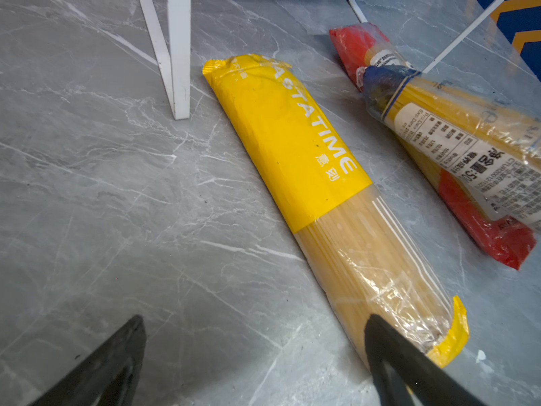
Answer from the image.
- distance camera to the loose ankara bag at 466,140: 18 centimeters
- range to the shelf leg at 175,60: 14 centimeters
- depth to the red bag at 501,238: 23 centimeters
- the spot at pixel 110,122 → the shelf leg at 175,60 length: 8 centimeters
